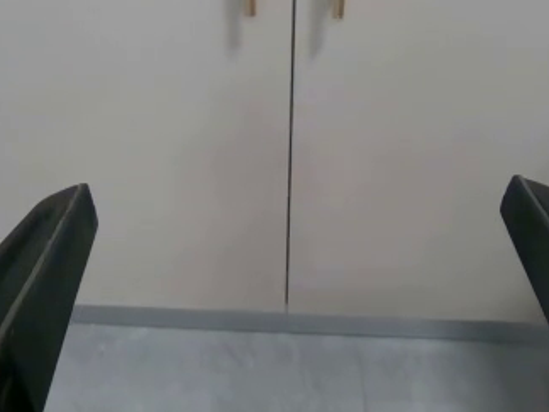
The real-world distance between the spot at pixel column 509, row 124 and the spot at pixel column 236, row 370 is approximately 54.3 centimeters.
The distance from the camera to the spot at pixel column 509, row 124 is 61.1 centimeters.
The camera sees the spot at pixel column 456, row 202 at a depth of 68.2 centimeters.
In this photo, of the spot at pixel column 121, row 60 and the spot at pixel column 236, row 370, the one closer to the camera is the spot at pixel column 121, row 60.
